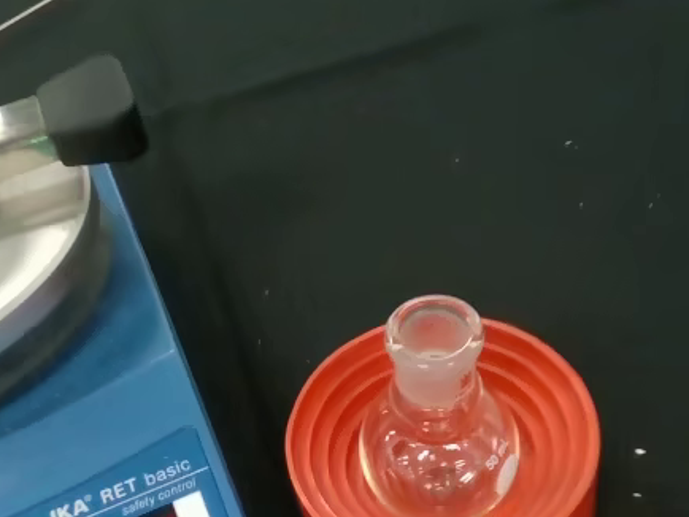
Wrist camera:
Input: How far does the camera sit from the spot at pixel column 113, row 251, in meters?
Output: It's roughly 0.36 m from the lens.
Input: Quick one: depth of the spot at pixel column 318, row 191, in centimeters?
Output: 46 cm or so.
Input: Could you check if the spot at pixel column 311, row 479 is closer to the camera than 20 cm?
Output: No.
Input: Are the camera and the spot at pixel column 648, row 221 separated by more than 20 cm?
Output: Yes.
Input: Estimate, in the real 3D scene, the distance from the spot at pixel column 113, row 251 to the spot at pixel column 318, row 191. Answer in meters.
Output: Around 0.13 m.
